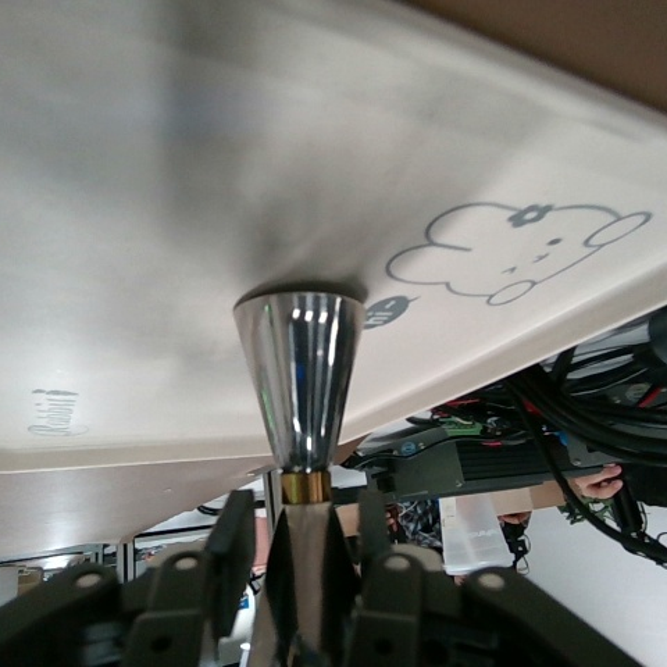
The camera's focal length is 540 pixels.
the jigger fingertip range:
6.5cm.
